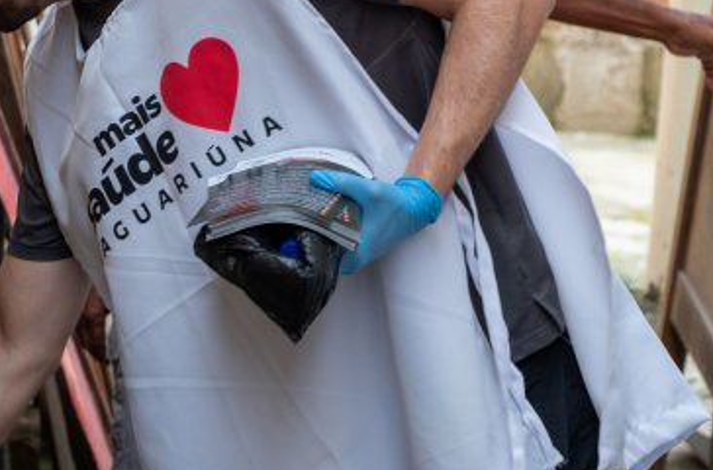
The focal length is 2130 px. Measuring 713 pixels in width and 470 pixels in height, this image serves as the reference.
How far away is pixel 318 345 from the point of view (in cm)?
254

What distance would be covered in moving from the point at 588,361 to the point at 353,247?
42 centimetres

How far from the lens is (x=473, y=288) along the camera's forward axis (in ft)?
8.34

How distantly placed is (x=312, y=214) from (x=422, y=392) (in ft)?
0.97

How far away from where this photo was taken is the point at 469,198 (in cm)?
255

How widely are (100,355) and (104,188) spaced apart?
165 centimetres

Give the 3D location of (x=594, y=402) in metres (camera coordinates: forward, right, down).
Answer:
(2.62, 0.29, 0.20)

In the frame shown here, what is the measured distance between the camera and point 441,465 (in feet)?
8.17

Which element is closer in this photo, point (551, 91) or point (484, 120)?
point (484, 120)

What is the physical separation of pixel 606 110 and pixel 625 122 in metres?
0.10

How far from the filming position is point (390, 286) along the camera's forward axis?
2496mm

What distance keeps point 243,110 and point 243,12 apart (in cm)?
11

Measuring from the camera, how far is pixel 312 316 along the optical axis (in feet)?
7.71

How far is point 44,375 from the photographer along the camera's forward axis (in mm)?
2770

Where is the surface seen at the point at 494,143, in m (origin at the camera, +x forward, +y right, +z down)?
(2.61, 0.17, -0.11)

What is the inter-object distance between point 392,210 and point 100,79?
1.31 ft

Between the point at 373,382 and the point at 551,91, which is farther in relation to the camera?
the point at 551,91

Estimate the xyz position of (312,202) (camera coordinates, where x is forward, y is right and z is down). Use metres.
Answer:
(2.31, -0.05, -0.03)

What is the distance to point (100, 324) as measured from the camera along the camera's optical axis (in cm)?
410

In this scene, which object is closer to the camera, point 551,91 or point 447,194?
point 447,194

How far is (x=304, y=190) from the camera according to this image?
7.63 ft
